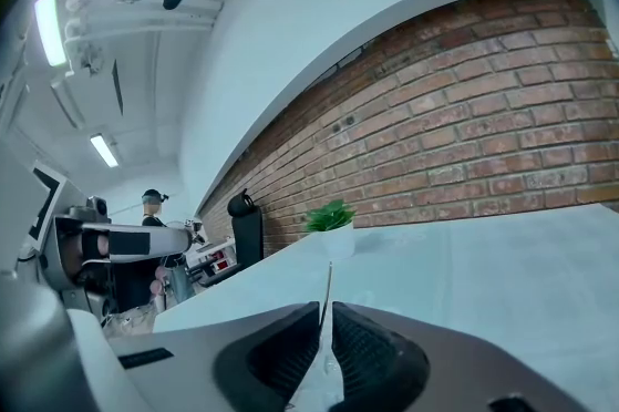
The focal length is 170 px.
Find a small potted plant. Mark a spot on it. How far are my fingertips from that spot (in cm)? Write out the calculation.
Where the fingertips would meet: at (317, 297), depth: about 10.7 cm
Small potted plant: at (332, 218), depth: about 45.2 cm
Forward = object depth - fingertip depth = 45.2 - 10.7 = 34.5 cm
Right of the fingertips: about 1.9 cm
Down from the fingertips: about -5.2 cm
Straight-line distance = sqrt(forward^2 + right^2 + down^2) = sqrt(34.5^2 + 1.9^2 + (-5.2)^2) = 34.9 cm
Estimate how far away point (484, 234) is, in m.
0.324
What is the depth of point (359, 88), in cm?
52.5
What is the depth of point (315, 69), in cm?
50.5
